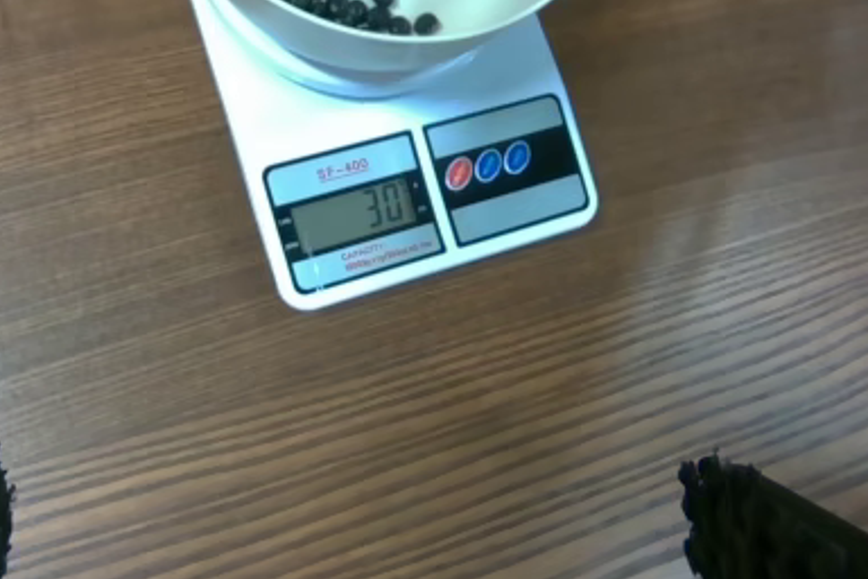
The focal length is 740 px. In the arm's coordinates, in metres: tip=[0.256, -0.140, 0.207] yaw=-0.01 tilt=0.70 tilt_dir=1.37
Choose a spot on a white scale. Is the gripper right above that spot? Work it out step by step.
White scale: at (412, 182)
Going straight down, the gripper lands at: (279, 434)
Gap right in the image ≈ 0.052 m
Gap up in the image ≈ 0.108 m
Image right, in the arm's axes = (cos(yaw), sin(yaw)) = (cos(-0.01), sin(-0.01)) = (1.000, -0.010)
Image up, in the arm's axes = (-sin(yaw), cos(yaw)) = (0.010, 1.000)
Move = gap right × image right + gap up × image up = 0.052 × (1.000, -0.010) + 0.108 × (0.010, 1.000) = (0.053, 0.107) m
New position = tip + move = (0.256, -0.140) + (0.053, 0.107) = (0.309, -0.033) m
Length of the move = √(0.053² + 0.107²) = 0.119 m
Lined up (within 0.02 m)? 0.119 ≥ 0.02, so no
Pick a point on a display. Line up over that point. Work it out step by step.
Display: at (360, 213)
Going straight down, the gripper lands at: (279, 434)
Gap right in the image ≈ 0.029 m
Gap up in the image ≈ 0.092 m
Image right, in the arm's axes = (cos(yaw), sin(yaw)) = (cos(-0.01), sin(-0.01)) = (1.000, -0.010)
Image up, in the arm's axes = (-sin(yaw), cos(yaw)) = (0.010, 1.000)
Move = gap right × image right + gap up × image up = 0.029 × (1.000, -0.010) + 0.092 × (0.010, 1.000) = (0.030, 0.092) m
New position = tip + move = (0.256, -0.140) + (0.030, 0.092) = (0.286, -0.048) m
Length of the move = √(0.030² + 0.092²) = 0.097 m
Already lined up (within 0.02 m)? 0.097 ≥ 0.02, so no
